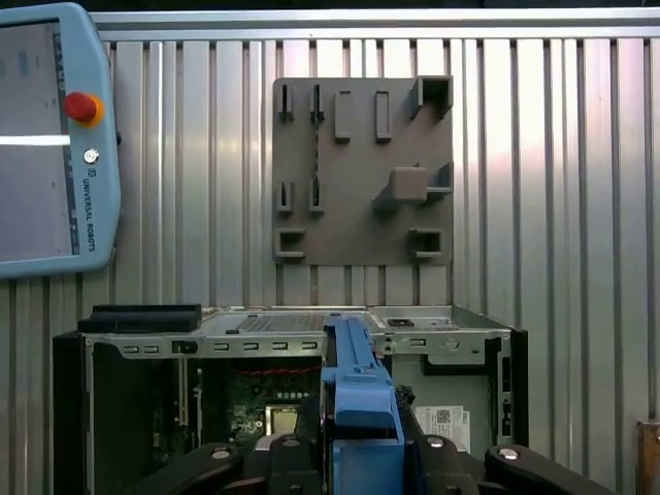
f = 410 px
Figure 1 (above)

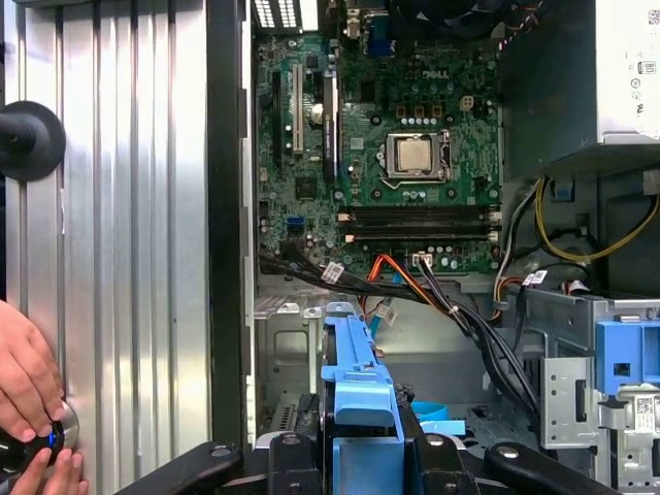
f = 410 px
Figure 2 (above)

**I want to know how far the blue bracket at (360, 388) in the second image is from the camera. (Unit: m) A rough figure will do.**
0.13m from the camera.

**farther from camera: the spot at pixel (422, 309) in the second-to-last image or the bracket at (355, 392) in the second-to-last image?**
The spot at pixel (422, 309) in the second-to-last image is further away.

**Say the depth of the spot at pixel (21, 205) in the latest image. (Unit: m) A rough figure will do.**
Depth: 0.43m.

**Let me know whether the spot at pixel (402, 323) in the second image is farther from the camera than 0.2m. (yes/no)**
Yes

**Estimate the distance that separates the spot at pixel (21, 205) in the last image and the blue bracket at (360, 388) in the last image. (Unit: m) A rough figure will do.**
Best guess: 0.46m.

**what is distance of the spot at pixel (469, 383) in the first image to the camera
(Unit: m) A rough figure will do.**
Somewhere near 0.32m.

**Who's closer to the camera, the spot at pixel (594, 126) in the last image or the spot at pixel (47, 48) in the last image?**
Pretty sure it's the spot at pixel (594, 126) in the last image.

